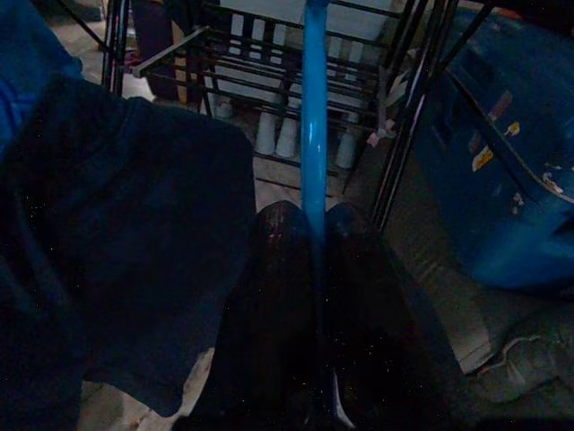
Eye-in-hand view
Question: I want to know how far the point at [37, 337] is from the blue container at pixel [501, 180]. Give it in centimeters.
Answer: Measured point to point, the point at [37, 337] and the blue container at pixel [501, 180] are 51.2cm apart.

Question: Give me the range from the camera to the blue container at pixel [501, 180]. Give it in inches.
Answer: The distance between the lens and the blue container at pixel [501, 180] is 18.5in.

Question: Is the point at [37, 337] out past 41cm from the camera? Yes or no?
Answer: No.

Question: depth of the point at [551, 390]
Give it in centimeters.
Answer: The point at [551, 390] has a depth from the camera of 41.4cm.

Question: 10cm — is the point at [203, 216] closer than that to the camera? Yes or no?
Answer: No.

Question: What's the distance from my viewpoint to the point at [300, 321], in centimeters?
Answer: The point at [300, 321] sits 6.1cm from the camera.

